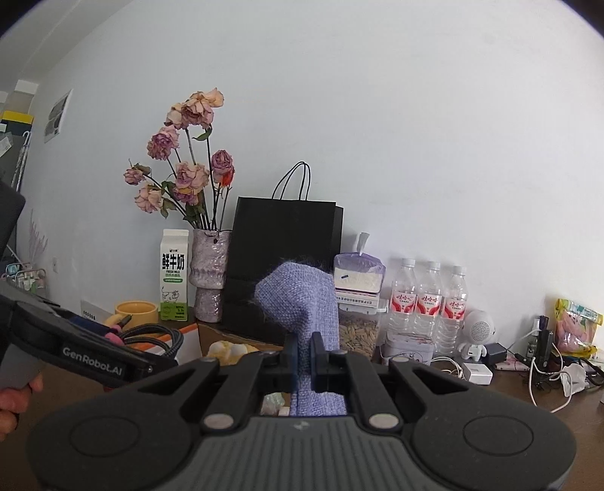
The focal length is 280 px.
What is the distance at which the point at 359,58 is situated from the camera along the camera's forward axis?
2.029 ft

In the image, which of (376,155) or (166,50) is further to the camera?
(166,50)

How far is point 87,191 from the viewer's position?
101.6 centimetres

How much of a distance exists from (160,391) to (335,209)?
20.93 inches

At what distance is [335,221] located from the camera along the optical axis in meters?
0.579

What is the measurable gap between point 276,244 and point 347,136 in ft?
1.109

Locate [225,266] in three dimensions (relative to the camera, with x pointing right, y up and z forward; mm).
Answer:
(-193, 17, 683)

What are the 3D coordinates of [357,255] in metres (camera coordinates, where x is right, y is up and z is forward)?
(0.109, 0.034, 0.550)

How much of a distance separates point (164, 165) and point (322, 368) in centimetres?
97.1

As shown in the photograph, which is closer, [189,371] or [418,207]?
[189,371]

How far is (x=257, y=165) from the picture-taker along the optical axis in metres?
0.738

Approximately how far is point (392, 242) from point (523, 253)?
1.170 feet

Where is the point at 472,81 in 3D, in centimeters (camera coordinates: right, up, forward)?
(46.7, 52.7, 52.9)

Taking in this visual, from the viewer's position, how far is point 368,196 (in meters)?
0.658

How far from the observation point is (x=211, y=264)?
0.672m

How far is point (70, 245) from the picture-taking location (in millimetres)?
1097

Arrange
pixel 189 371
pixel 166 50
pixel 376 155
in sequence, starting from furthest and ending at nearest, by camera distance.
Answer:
pixel 166 50
pixel 376 155
pixel 189 371

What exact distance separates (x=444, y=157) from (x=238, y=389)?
71.1 centimetres

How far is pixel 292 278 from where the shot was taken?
15.3cm

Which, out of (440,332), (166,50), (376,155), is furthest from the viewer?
(166,50)

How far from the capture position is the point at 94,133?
989 millimetres

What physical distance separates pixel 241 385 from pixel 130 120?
4.227 ft

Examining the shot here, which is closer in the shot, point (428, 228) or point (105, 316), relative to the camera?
point (428, 228)
